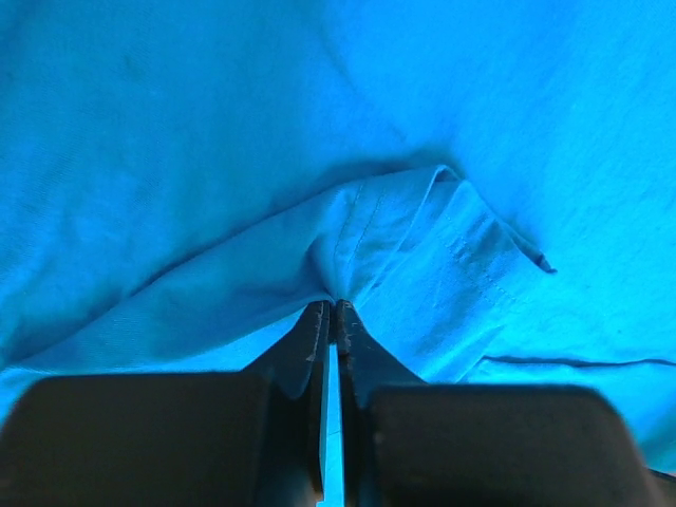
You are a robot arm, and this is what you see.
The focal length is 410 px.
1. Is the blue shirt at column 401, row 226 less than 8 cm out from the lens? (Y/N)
N
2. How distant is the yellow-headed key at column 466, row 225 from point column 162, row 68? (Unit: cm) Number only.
no yellow-headed key visible
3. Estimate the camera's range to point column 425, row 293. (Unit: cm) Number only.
16.5
